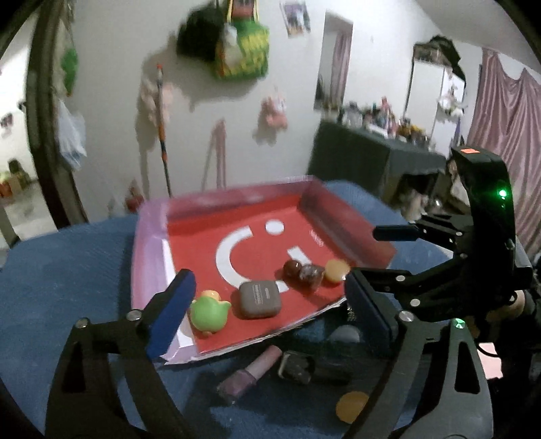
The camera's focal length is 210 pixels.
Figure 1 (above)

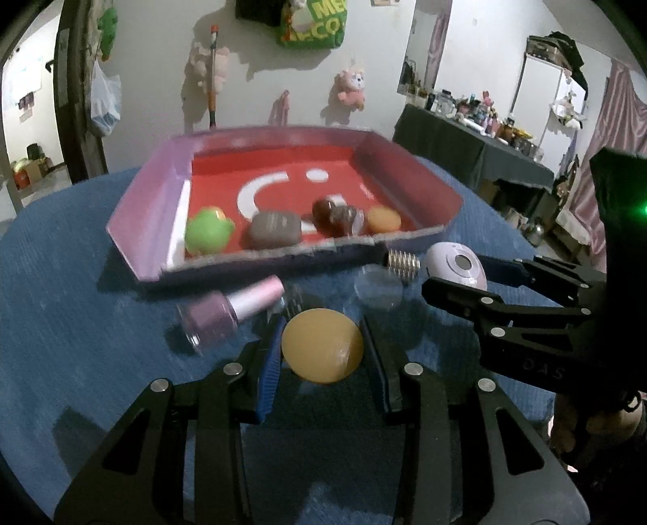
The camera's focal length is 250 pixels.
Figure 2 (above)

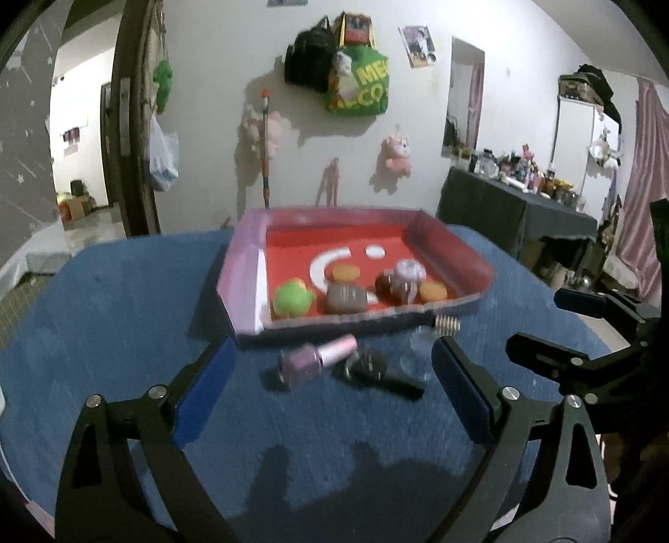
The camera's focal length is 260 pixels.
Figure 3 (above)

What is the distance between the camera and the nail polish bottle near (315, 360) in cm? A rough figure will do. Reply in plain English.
Approximately 21cm.
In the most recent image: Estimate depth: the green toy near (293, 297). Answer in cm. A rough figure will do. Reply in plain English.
27cm from the camera.
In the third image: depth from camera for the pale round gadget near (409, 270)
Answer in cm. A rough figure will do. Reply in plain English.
Close to 34cm.
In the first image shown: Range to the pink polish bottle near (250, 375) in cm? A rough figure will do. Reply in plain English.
15cm from the camera.
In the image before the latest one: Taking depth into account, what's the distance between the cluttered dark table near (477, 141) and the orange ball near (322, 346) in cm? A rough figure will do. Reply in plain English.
It's about 125cm.
